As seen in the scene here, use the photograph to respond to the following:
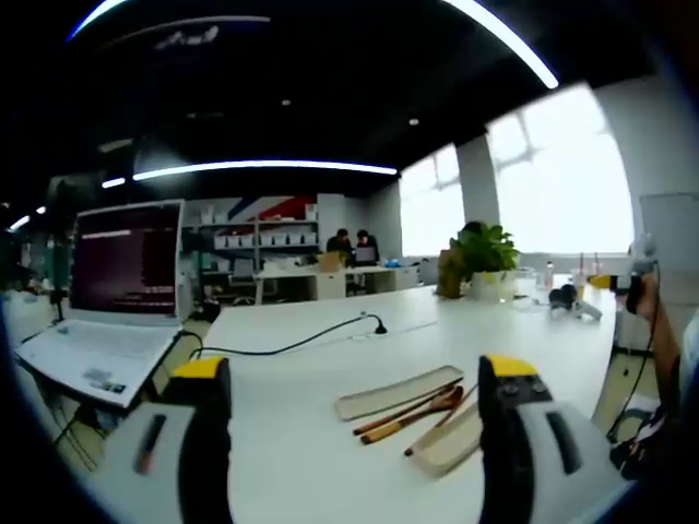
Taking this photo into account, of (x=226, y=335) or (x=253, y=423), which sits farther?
(x=226, y=335)

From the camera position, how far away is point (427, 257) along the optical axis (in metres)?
3.97

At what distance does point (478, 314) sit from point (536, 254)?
206.3 centimetres

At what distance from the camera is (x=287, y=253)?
5056 mm

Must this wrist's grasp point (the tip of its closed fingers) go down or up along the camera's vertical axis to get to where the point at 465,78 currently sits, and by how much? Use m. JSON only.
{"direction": "up", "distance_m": 2.173}

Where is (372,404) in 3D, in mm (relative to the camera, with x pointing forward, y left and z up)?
(310, -26, -229)

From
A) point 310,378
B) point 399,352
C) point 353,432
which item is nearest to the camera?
point 353,432

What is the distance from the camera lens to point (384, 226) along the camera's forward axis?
5.25 m

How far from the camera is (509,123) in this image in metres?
2.07

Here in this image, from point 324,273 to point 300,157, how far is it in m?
2.26

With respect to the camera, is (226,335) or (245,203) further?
(245,203)

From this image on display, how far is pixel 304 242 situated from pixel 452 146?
3729mm

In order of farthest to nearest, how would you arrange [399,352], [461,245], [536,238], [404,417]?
[536,238] → [461,245] → [399,352] → [404,417]

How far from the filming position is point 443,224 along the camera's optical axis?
3.55 m

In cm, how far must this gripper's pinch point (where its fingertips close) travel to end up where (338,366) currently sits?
37.5

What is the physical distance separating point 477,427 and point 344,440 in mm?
180

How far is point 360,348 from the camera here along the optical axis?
0.55 metres

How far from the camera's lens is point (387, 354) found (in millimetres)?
506

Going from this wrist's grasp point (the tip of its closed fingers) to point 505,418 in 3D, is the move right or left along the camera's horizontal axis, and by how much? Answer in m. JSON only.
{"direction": "right", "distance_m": 0.053}

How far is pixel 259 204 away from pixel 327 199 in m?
1.68

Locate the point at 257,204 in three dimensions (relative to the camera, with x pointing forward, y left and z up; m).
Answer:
(4.908, 2.327, 1.298)

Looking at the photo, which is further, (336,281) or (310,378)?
(336,281)

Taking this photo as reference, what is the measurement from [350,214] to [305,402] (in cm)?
562.6

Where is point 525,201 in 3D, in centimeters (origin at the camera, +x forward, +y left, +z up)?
(211.0, -201.8, 69.8)

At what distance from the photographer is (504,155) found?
90.21 inches

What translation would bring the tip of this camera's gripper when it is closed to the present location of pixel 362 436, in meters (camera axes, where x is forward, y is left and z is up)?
(0.107, -0.010, -0.177)

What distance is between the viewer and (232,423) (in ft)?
0.77
